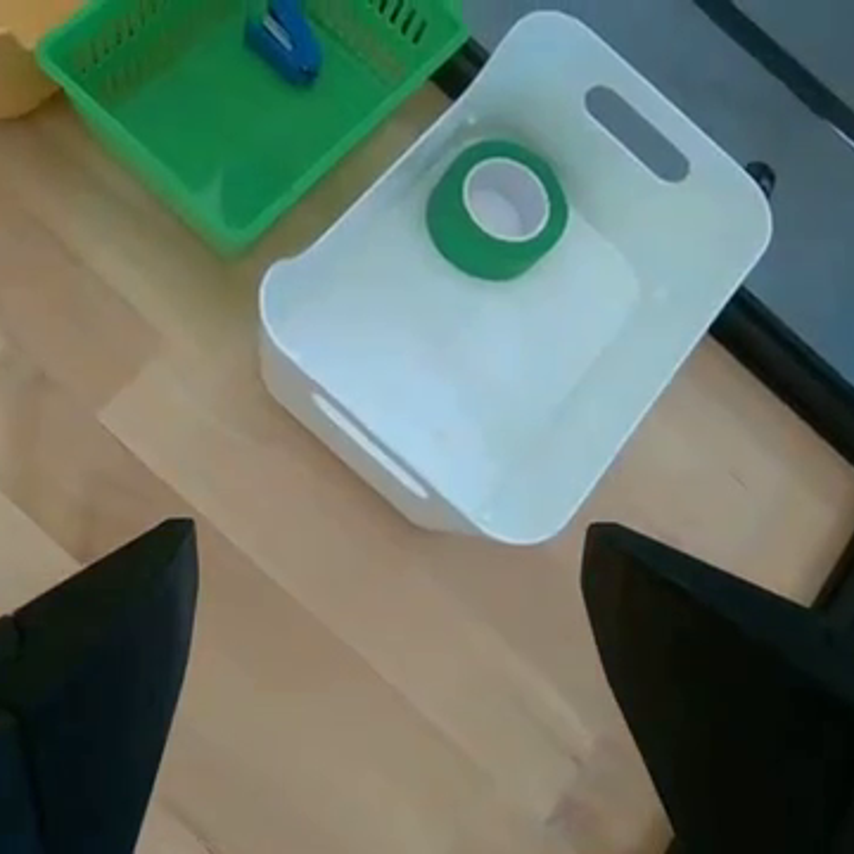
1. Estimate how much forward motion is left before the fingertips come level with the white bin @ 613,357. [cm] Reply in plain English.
The along-axis distance from the fingertips to the white bin @ 613,357 works out to 25.9 cm.
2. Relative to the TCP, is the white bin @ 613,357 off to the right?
Yes.
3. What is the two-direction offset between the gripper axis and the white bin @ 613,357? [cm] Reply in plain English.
In the gripper frame, pointing the fingers straight at the white bin @ 613,357 calls for a shift of 12.6 cm to the right and 4.3 cm down.
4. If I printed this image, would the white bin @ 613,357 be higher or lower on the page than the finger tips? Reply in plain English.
The white bin @ 613,357 is higher in the image.
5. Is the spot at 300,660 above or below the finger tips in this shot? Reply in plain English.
In the shot, the spot at 300,660 is below the finger tips.
